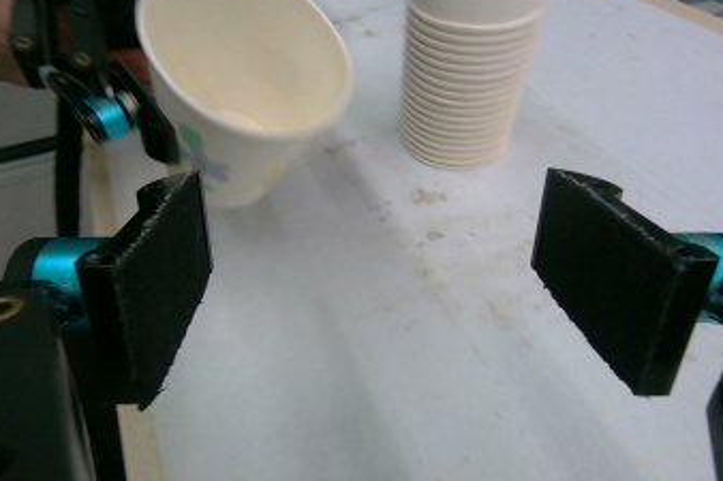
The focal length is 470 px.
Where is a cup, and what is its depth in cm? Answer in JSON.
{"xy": [251, 86], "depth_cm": 19.3}
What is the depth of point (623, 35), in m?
0.40
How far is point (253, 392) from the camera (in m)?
0.20
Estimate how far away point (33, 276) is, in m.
0.08
